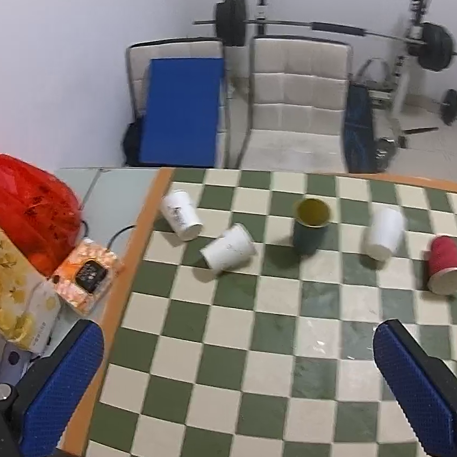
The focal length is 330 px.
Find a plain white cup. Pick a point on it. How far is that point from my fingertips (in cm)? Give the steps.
Where the fingertips would meet: at (236, 311), depth ≈ 13.1 cm
Plain white cup: at (179, 211), depth ≈ 66.9 cm
Ahead = object depth - fingertip depth = 66.9 - 13.1 = 53.8 cm
Right of the fingertips ≈ -11.7 cm
Down from the fingertips ≈ -6.5 cm
Total distance = √(ahead² + right² + down²) = √(53.8² + (-11.7)² + (-6.5)²) = 55.4 cm
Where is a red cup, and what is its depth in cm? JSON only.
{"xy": [448, 273], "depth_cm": 54.5}
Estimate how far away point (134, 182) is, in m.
0.81
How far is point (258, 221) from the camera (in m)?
0.72
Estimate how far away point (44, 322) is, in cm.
53.1
